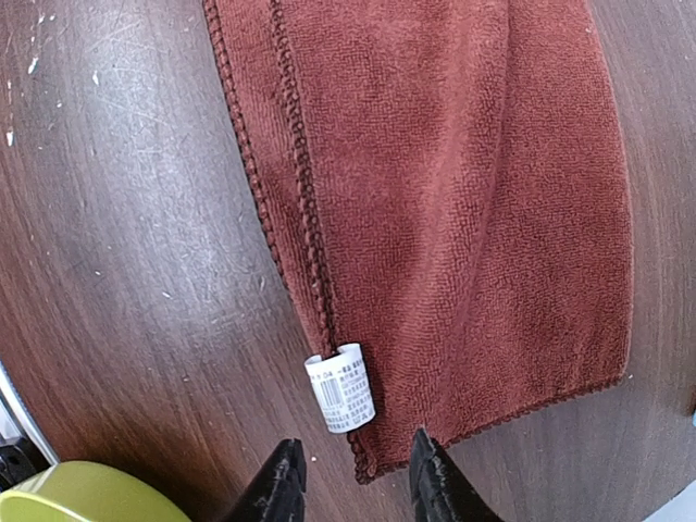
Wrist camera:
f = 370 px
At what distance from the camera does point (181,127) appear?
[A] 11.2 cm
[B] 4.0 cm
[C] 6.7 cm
A
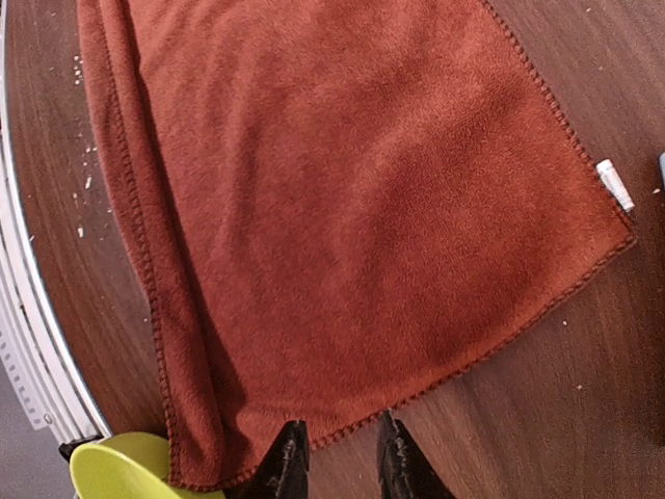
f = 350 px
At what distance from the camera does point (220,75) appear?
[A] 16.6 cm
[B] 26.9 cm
A
